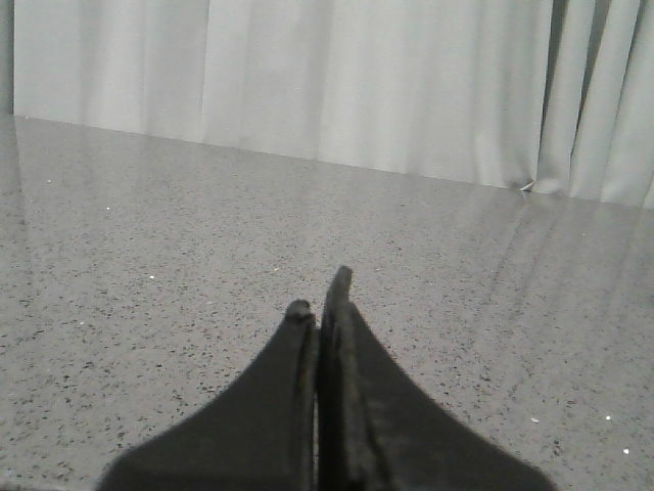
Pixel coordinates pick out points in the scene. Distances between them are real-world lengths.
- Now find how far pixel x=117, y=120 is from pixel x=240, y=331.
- 58.8 centimeters
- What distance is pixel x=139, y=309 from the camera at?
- 31.1 centimeters
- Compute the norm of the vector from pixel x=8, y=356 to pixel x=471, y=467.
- 26.5 centimeters
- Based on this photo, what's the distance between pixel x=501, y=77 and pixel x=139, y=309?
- 62.4 centimeters
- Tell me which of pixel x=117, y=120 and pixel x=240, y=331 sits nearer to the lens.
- Pixel x=240, y=331
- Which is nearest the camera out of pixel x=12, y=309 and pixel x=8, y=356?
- Pixel x=8, y=356
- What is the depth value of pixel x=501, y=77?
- 73.8 centimeters
